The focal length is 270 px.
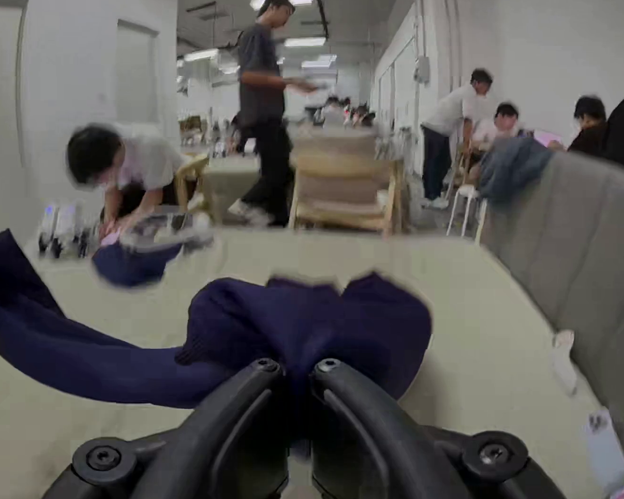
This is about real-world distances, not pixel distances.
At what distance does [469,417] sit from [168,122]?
3977 millimetres

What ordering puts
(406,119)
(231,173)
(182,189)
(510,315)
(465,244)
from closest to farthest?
1. (510,315)
2. (465,244)
3. (182,189)
4. (231,173)
5. (406,119)

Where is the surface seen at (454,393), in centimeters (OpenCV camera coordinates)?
(22.6, 23.0, 35.4)

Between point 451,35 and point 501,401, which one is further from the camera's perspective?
point 451,35

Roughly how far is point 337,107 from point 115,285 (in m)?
4.54

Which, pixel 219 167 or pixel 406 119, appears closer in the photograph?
pixel 219 167

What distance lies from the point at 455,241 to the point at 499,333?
0.47 m

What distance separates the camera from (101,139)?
0.71 m

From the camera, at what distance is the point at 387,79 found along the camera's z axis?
5625 mm

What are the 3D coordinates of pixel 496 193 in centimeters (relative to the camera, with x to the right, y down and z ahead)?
(51.7, -14.7, 63.1)

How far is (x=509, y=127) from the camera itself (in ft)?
6.24

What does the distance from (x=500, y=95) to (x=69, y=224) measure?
3729 millimetres

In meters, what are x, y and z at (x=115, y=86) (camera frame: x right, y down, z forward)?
(-2.079, -1.706, 1.985)

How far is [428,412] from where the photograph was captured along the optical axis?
0.33 metres

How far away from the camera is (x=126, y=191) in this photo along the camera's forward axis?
112.8 cm

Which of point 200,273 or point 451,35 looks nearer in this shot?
point 200,273

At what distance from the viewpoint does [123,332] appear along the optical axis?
1.460 ft

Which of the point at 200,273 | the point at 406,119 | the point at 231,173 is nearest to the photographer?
the point at 200,273

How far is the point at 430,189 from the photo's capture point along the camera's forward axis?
259.6cm

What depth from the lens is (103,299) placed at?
0.53 m

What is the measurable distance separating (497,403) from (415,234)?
6.117 ft

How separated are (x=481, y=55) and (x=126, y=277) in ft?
13.14

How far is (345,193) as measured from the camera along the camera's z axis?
1241mm
